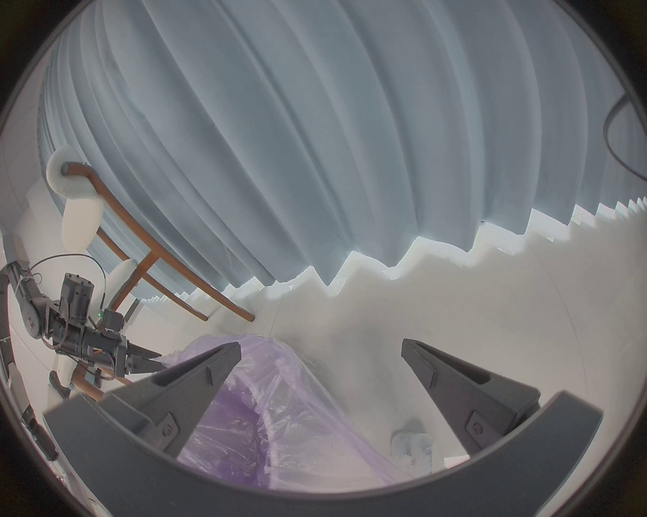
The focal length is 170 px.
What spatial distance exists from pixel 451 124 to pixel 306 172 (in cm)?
31.9

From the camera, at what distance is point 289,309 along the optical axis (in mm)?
552

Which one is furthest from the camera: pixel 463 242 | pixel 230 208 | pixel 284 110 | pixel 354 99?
pixel 230 208

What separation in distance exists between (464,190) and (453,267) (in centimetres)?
20.3

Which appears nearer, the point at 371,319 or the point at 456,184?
the point at 456,184

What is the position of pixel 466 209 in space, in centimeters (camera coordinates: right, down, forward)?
(30.5, -10.7, 29.7)

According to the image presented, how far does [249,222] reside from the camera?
0.461 metres

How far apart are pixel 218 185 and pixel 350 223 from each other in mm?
362

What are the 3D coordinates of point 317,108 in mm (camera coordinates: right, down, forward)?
(-10, -264, 246)

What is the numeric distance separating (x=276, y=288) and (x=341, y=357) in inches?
15.01

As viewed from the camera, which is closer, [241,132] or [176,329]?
[241,132]

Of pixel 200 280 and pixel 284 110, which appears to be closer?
pixel 284 110

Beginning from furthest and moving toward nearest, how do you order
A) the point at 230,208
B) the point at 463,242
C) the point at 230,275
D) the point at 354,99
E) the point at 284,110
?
the point at 230,275
the point at 230,208
the point at 463,242
the point at 284,110
the point at 354,99

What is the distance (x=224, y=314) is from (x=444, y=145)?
921 mm

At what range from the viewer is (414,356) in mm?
77

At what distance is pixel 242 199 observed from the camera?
42.7 centimetres

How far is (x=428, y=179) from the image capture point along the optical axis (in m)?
0.325

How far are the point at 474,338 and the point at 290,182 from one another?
20.26 inches

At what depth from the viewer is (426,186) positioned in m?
0.344

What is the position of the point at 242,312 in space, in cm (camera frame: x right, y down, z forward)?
(-28.0, 18.3, 55.7)

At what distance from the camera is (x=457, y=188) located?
0.285m

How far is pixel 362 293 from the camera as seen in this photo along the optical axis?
47.4cm

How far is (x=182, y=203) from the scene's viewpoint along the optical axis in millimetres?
460
